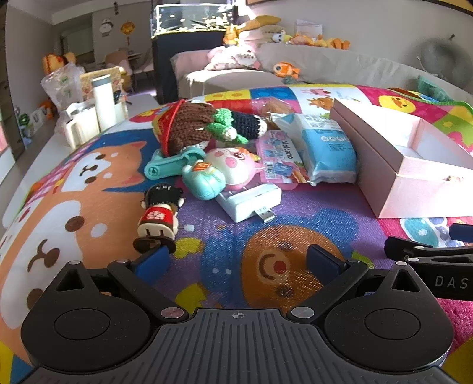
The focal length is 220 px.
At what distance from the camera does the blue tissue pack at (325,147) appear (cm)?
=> Estimated at 21 centimeters.
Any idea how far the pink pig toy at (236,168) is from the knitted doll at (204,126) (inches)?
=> 3 inches
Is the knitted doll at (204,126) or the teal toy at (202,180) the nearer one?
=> The teal toy sits closer.
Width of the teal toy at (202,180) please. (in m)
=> About 0.04 meters.
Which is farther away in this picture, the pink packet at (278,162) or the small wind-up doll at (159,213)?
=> That's the pink packet.
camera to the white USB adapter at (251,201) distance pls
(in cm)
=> Roughly 18 centimeters.
